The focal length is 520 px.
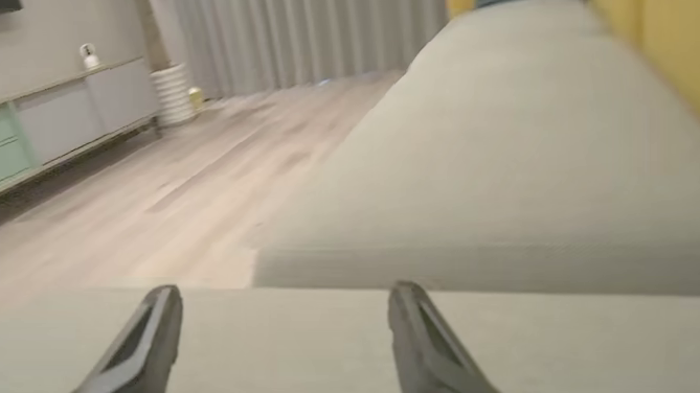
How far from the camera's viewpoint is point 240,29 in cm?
393.1

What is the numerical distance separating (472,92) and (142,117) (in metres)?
2.546

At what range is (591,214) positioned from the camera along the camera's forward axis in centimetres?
54.6

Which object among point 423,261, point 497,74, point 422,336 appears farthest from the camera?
point 497,74

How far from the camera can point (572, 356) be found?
1.020 feet

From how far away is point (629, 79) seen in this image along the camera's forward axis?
3.156 feet

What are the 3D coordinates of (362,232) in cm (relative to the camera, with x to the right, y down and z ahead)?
(1.4, 4.3, 60.8)

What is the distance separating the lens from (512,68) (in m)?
1.165

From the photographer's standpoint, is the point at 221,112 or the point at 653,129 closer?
the point at 653,129

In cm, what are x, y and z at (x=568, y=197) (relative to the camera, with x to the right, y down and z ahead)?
(22.4, 0.3, 57.3)

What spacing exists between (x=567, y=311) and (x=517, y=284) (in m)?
0.175

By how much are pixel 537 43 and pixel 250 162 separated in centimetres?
127.9

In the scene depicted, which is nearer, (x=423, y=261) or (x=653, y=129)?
(x=423, y=261)

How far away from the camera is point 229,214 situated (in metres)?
1.729

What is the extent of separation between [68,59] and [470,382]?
3323 mm

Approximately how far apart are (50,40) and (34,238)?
4.643ft

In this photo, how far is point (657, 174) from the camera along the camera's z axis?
59.1 cm

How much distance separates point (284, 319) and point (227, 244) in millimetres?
1137

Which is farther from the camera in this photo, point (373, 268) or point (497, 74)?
point (497, 74)

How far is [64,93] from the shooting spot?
8.221 ft

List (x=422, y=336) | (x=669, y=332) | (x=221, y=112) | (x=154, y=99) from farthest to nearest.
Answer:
(x=221, y=112) > (x=154, y=99) > (x=669, y=332) > (x=422, y=336)

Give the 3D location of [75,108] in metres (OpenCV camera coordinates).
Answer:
(-1.416, -0.466, 2.570)

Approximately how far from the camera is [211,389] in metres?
0.324
